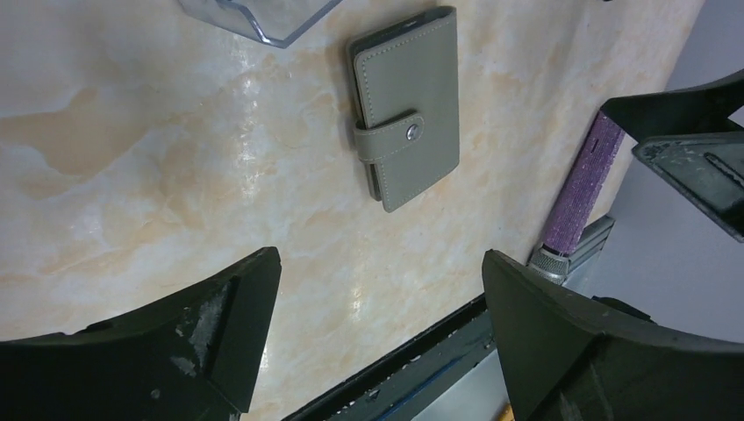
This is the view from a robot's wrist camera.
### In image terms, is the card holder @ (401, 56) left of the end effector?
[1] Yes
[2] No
2

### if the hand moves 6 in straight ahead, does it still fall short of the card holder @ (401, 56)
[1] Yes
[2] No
2

